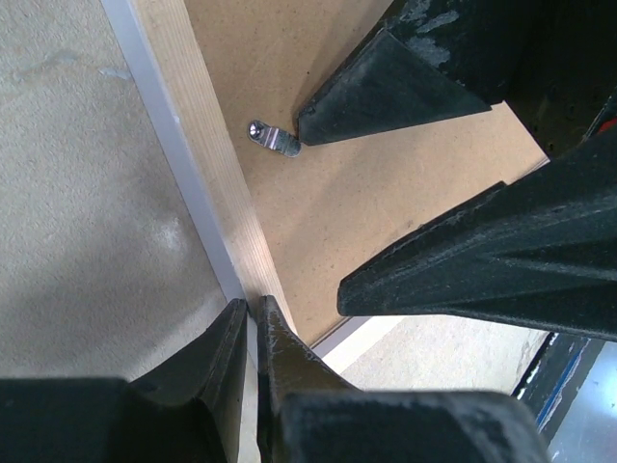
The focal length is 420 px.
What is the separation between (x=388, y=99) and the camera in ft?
0.47

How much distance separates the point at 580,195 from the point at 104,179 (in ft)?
0.40

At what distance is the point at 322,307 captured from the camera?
181 millimetres

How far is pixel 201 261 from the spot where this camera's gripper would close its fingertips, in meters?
0.03

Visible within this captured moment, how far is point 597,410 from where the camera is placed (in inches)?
20.25

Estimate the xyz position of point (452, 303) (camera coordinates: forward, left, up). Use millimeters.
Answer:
(107, -36, -18)

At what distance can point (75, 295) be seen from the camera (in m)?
0.12

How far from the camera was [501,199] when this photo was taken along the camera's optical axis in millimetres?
83

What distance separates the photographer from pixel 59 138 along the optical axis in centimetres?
11.3

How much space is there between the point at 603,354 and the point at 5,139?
57.6cm

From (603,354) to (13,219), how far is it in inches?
22.32

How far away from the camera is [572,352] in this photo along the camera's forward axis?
0.43 meters

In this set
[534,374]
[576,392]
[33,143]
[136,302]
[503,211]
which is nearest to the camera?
[503,211]

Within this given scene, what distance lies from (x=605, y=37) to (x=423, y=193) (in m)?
0.11

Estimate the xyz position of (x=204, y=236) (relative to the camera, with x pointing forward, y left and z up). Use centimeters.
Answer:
(14.2, 3.6, -0.2)

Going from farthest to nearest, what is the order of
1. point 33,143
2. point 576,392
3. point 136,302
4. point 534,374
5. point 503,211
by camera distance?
point 576,392 → point 534,374 → point 136,302 → point 33,143 → point 503,211

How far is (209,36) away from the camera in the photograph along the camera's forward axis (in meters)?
0.12

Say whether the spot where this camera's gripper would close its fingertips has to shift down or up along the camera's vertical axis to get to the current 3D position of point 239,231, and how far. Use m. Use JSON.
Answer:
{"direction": "up", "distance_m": 0.027}

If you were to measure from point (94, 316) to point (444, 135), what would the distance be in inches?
6.97

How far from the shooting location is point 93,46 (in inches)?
4.51

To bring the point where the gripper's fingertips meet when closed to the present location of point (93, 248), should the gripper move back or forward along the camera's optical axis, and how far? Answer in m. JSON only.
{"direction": "back", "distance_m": 0.021}

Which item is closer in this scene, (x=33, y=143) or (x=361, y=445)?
(x=361, y=445)

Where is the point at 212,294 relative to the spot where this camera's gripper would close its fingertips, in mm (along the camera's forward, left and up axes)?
(10, 17, 2)

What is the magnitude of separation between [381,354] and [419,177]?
0.10 metres

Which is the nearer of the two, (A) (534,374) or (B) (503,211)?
(B) (503,211)

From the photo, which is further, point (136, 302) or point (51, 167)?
point (136, 302)

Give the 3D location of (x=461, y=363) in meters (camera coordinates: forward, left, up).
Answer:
(0.297, -0.106, -0.092)
